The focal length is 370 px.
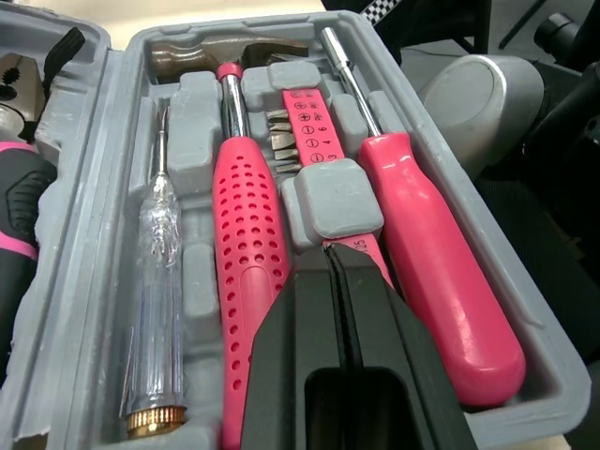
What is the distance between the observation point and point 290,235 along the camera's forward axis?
4.66 inches

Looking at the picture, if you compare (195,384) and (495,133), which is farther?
(495,133)

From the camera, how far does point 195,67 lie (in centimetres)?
17.2

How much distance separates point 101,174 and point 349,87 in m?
0.103

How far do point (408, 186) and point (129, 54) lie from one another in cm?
13.4

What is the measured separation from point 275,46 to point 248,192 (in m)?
0.097

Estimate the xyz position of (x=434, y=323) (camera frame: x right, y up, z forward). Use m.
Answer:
(0.035, -0.026, 0.096)

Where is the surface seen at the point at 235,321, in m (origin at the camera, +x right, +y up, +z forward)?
(-0.016, -0.024, 0.092)

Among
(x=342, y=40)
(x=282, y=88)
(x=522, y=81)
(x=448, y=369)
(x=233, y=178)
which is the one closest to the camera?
(x=448, y=369)

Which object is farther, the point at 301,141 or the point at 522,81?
the point at 522,81

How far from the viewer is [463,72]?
10.55 inches

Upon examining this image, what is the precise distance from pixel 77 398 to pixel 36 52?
17.4cm

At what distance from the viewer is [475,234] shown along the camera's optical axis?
110 mm

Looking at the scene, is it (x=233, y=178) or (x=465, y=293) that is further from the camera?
(x=233, y=178)

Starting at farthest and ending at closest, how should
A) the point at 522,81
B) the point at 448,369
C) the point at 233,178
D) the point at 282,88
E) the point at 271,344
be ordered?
the point at 522,81
the point at 282,88
the point at 233,178
the point at 448,369
the point at 271,344

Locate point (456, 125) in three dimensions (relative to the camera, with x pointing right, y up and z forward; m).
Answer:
(0.112, 0.071, 0.264)

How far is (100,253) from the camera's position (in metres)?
0.100

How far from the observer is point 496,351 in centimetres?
8.8

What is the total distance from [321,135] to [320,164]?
1.9cm

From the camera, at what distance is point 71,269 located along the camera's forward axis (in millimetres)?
97

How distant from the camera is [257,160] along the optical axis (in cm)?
12.3

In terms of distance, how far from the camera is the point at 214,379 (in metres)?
0.091

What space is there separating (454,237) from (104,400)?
9.9cm
